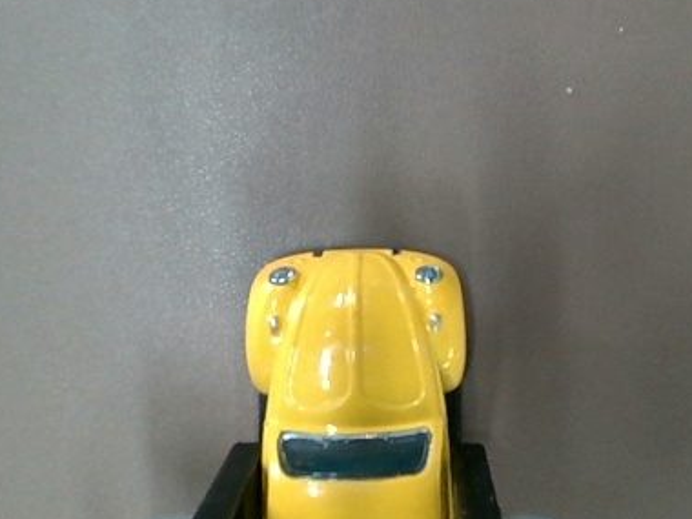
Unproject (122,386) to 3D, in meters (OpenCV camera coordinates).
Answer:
(-0.051, 0.029, 0.168)

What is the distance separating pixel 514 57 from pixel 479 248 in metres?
0.04

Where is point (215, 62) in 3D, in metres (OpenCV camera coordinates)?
(-0.029, -0.045, 0.161)

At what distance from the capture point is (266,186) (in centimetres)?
16.3

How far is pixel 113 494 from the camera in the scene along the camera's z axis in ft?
0.56

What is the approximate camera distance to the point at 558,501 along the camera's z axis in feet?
0.54

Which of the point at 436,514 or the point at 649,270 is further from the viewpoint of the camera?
the point at 649,270

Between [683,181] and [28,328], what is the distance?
155 millimetres

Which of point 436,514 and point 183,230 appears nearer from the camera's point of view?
point 436,514

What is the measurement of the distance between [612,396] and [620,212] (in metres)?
0.04

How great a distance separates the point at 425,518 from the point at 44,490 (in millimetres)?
91

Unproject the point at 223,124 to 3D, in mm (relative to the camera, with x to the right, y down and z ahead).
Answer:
(-28, -31, 162)

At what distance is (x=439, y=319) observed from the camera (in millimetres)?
150

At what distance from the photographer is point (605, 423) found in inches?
6.44

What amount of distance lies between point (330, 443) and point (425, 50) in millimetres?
88

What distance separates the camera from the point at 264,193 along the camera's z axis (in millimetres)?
163

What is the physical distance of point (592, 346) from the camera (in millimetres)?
162

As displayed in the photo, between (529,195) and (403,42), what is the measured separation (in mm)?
46

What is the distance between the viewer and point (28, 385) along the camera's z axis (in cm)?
16.9

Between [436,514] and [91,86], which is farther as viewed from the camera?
[91,86]

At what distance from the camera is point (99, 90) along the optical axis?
0.16 meters
